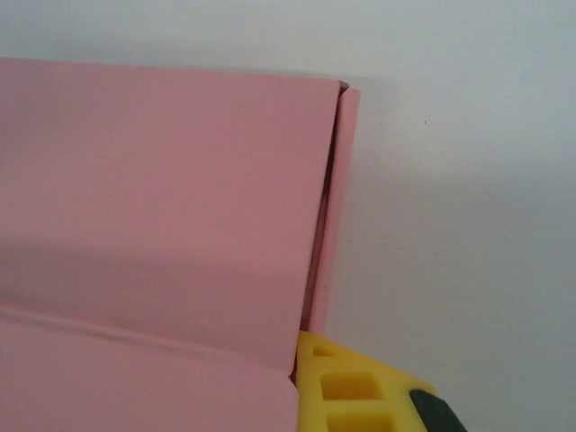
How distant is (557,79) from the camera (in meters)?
0.147

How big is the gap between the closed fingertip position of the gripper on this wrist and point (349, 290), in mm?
47

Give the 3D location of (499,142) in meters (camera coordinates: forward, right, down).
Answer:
(0.143, 0.086, -0.030)

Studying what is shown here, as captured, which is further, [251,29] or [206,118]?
[251,29]

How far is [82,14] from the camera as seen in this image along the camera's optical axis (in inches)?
7.89

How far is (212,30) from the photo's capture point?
0.182 metres

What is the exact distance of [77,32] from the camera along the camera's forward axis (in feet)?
0.645

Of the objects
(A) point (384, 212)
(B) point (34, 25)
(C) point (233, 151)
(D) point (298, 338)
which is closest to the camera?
(D) point (298, 338)

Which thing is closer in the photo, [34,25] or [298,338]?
[298,338]

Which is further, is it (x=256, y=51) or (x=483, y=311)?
(x=256, y=51)

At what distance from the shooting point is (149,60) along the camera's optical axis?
0.183 metres

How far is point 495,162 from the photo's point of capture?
141 mm

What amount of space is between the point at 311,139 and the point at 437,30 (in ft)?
0.310

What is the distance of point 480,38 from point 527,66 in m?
0.024

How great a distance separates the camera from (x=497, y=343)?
12.2cm

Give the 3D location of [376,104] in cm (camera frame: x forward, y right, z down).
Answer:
(15.6, 3.9, -4.9)

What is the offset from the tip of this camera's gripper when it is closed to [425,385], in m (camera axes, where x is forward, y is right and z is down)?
(-0.027, 0.025, -0.003)

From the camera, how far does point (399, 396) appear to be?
61mm

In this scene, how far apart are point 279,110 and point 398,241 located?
6.8 centimetres

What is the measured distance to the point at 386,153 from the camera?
0.488ft

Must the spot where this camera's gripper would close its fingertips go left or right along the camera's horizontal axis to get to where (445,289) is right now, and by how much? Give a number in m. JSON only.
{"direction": "right", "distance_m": 0.057}

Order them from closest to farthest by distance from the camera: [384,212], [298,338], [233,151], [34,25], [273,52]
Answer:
[298,338], [233,151], [384,212], [273,52], [34,25]

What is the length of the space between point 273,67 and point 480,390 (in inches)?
6.26

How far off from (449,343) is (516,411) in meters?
0.028

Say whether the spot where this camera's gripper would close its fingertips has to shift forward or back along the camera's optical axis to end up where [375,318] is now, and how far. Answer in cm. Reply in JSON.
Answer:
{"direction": "forward", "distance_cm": 3.6}

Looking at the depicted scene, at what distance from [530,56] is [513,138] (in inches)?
1.63

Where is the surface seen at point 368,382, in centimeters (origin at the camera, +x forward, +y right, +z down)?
(7.0, 1.6, 3.3)
